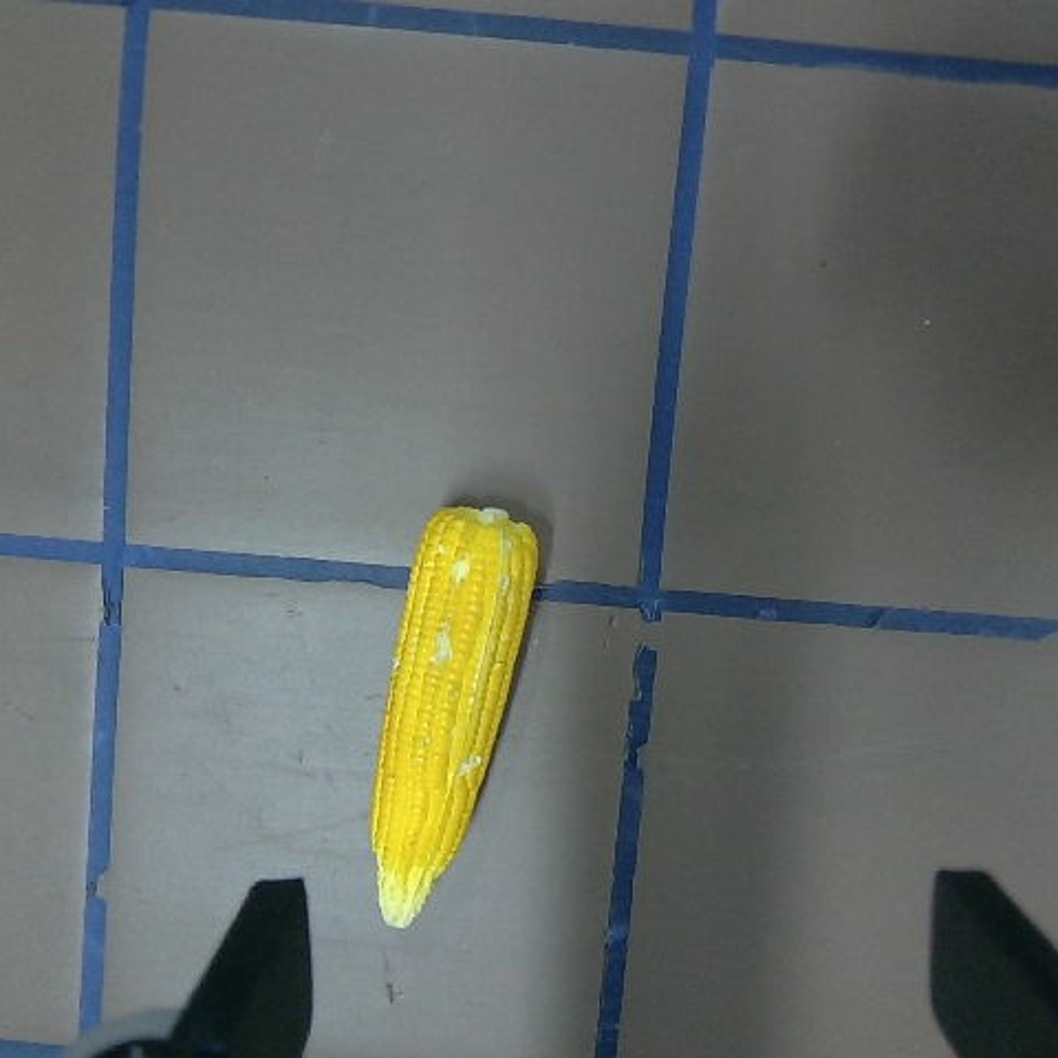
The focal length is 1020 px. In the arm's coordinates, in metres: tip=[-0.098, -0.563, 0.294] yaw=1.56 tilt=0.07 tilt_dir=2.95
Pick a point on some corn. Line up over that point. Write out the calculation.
Corn: at (474, 567)
Going straight down, the gripper lands at: (558, 630)
Error right in the image ≈ -0.033 m
Error up in the image ≈ 0.033 m
Image right, in the arm's axes = (cos(yaw), sin(yaw)) = (cos(1.56), sin(1.56)) = (0.011, 1.000)
Image up, in the arm's axes = (-sin(yaw), cos(yaw)) = (-1.000, 0.011)
Move = error right × image right + error up × image up = -0.033 × (0.011, 1.000) + 0.033 × (-1.000, 0.011) = (-0.033, -0.033) m
Goal = tip + move = (-0.098, -0.563) + (-0.033, -0.033) = (-0.131, -0.596) m
Length of the move = √((-0.033)² + (-0.033)²) = 0.047 m
Lined up before moving (within 0.02 m)? 0.047 ≥ 0.02, so no
